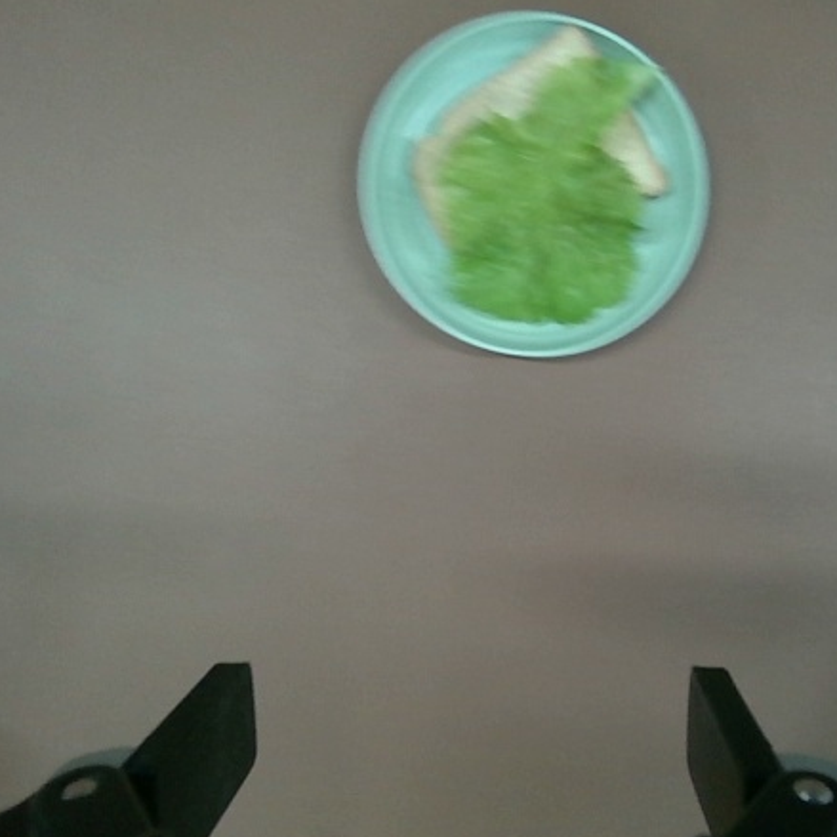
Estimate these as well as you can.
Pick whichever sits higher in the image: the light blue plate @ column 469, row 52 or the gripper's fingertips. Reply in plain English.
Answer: The light blue plate @ column 469, row 52 is higher in the image.
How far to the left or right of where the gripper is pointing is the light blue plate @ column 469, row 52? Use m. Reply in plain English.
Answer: 0.017 metres to the left, more or less.
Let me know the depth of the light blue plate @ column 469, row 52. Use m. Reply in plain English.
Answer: I'd say 0.426 metres.
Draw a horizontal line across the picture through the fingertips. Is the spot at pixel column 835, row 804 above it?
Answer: No.
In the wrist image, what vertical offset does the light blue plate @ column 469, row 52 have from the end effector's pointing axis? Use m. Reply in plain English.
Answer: Offset is 0.258 metres up.
